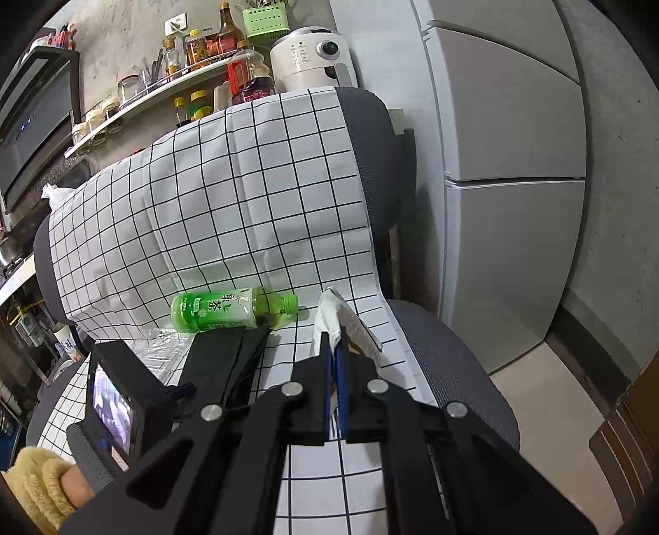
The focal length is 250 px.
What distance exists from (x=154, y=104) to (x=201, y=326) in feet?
2.585

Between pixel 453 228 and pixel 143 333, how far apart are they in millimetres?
603

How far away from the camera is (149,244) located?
0.335 m

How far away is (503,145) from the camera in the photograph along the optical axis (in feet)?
0.992

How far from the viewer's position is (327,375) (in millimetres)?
90

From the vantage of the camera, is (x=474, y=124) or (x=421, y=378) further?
(x=474, y=124)

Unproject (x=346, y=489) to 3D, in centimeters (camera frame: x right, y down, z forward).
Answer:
(1.5, 17.5, 15.5)

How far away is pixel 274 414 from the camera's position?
67mm

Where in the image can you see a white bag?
[329, 317]

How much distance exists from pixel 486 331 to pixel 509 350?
211 millimetres

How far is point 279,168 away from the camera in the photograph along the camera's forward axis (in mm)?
337

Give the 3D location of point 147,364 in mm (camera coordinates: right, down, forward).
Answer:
(-301, 145, 325)

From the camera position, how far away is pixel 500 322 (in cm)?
51.6

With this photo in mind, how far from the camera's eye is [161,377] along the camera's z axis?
291 millimetres

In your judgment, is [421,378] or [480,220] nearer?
[421,378]

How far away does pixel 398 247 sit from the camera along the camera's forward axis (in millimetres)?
572

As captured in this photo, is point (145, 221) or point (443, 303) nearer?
point (145, 221)

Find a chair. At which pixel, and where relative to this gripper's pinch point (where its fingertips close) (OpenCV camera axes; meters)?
(445,370), offset (0.124, 0.064, 0.112)

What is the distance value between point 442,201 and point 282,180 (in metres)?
0.273
